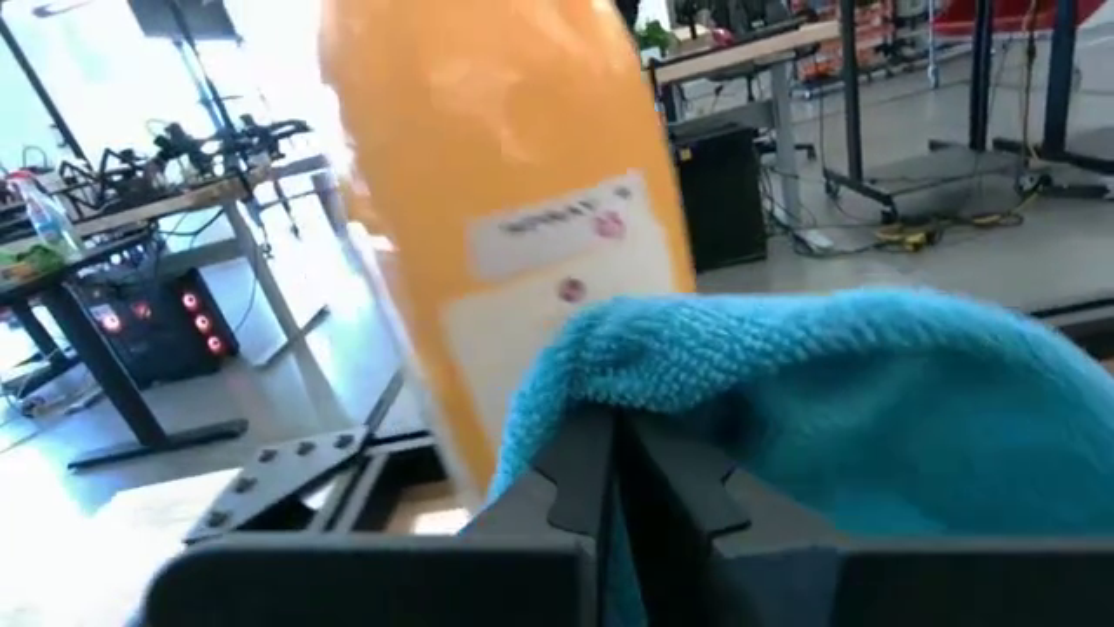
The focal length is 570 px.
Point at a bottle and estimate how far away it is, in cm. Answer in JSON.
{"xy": [531, 235], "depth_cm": 11.5}
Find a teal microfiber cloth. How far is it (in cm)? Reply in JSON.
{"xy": [918, 406], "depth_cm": 9.2}
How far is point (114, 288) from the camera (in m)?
2.601
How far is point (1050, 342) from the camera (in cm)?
8.3
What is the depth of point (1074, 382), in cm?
8.2
